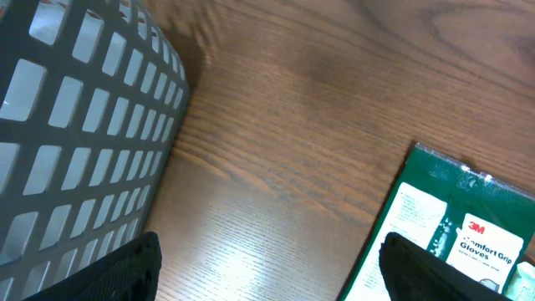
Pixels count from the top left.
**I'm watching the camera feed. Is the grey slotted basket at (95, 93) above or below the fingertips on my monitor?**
Above

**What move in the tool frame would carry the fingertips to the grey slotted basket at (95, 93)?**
10.0 centimetres to the left / 3.4 centimetres up / 8.4 centimetres forward

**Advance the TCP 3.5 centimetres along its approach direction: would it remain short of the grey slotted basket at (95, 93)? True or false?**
True

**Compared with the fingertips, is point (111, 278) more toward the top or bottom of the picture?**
Bottom

